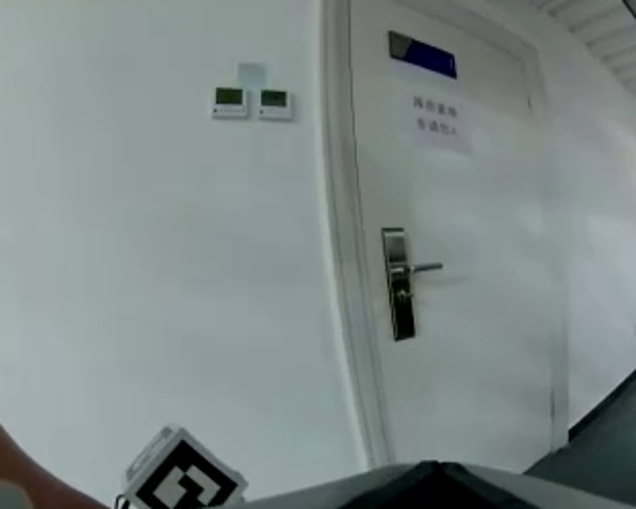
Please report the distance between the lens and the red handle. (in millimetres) not visible
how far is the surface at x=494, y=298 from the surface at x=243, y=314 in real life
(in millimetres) 846
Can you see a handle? yes
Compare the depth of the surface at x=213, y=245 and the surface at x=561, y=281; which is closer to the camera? surface at x=213, y=245
